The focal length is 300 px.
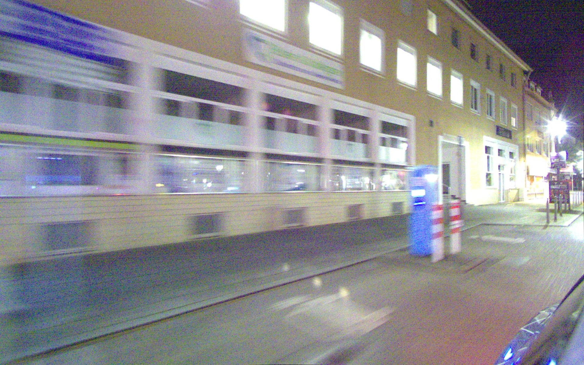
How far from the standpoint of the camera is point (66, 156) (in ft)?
19.9

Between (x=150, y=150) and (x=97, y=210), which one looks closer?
(x=97, y=210)

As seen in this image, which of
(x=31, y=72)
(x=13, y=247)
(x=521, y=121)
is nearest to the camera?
(x=31, y=72)

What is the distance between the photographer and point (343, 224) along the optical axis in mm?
10164

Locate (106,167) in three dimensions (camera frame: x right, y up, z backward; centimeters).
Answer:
(-377, 23, -627)

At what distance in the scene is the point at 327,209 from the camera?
34.3 ft

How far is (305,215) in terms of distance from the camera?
32.6ft

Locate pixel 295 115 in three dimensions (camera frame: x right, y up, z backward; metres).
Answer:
(0.28, 2.45, -12.02)

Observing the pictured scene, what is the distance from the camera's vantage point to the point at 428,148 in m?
15.1

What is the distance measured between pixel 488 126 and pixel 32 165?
23.4 m

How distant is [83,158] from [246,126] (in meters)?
4.08

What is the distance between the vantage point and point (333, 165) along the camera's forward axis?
10.8 metres

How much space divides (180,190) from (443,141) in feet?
45.7

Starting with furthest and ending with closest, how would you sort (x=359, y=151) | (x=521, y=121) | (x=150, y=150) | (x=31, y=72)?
(x=521, y=121) → (x=359, y=151) → (x=150, y=150) → (x=31, y=72)

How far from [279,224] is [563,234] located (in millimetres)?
8143

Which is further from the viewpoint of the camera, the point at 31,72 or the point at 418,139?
the point at 418,139

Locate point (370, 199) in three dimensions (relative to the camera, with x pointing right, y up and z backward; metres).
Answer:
(3.30, -0.78, -12.02)

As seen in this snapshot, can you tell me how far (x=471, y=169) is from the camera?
1818cm

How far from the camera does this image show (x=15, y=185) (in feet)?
18.5

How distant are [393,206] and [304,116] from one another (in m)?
5.45

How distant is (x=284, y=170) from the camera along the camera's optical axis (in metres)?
9.53

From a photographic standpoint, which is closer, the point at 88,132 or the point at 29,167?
the point at 29,167

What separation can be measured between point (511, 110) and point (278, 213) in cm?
2317
